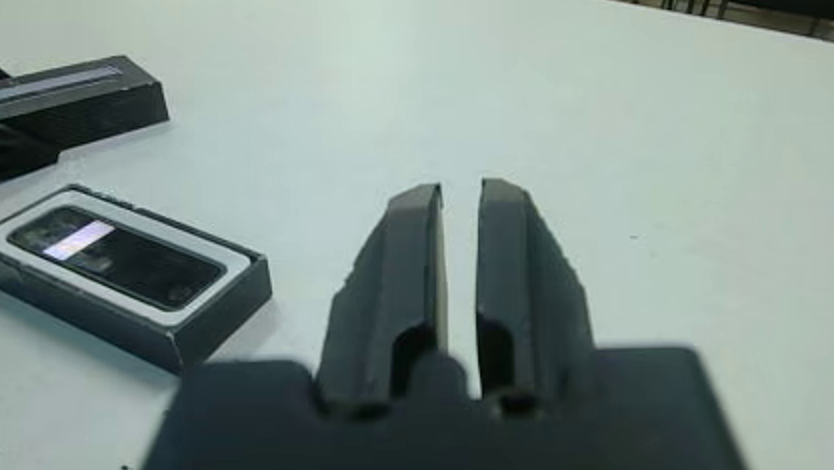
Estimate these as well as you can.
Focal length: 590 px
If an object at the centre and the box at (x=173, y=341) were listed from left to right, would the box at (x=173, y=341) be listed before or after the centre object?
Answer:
Before.
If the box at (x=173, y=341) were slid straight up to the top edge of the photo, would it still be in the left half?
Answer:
Yes.
